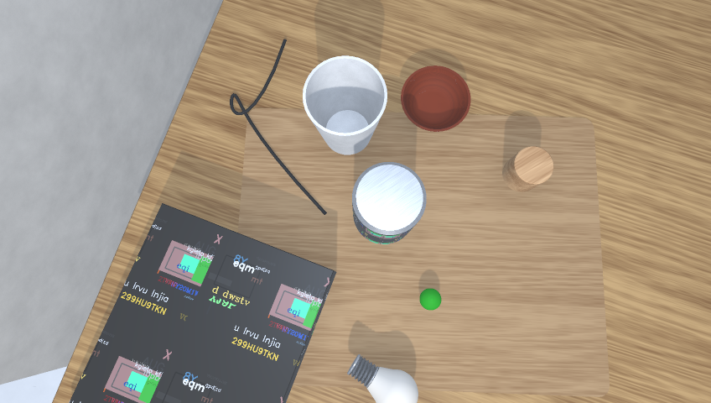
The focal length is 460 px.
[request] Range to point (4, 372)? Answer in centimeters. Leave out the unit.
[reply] 76.7
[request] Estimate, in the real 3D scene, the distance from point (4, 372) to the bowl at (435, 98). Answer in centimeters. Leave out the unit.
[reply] 81.8
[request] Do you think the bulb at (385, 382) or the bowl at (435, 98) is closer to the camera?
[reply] bulb
